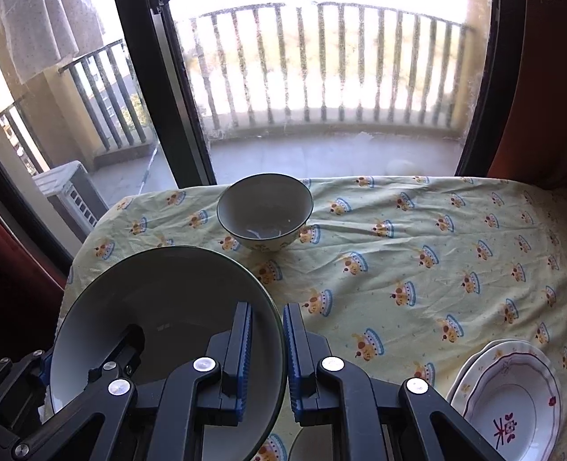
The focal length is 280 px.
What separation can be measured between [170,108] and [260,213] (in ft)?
1.072

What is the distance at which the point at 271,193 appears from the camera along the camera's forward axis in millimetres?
404

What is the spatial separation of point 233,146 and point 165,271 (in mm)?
578

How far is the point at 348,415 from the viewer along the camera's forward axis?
5.6 centimetres

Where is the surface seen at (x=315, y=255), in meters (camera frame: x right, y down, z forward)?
(0.045, 0.036, 0.385)

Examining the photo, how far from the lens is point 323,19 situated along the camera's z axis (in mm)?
442

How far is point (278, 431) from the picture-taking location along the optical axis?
0.768 feet

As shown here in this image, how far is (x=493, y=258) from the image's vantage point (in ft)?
1.164

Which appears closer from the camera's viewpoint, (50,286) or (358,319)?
(358,319)

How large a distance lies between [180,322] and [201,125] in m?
0.576

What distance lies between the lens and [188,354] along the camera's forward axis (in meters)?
0.142

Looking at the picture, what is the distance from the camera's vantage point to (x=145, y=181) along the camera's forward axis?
1752 mm

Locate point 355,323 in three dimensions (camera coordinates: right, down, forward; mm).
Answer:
(89, 112, 314)

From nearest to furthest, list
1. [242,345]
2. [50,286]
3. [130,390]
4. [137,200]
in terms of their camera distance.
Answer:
[130,390], [242,345], [137,200], [50,286]

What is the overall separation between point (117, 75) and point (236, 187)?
2.094 metres

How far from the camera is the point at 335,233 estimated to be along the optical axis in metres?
0.410

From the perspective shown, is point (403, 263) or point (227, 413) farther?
point (403, 263)

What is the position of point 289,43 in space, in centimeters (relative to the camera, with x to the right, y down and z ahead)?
(2.0, -39.7, 48.4)

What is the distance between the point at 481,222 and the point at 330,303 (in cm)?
33.0

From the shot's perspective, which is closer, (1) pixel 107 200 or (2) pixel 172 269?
(2) pixel 172 269

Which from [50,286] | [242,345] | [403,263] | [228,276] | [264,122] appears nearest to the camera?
[242,345]

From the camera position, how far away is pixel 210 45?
18.64 inches

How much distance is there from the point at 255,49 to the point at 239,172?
333 mm
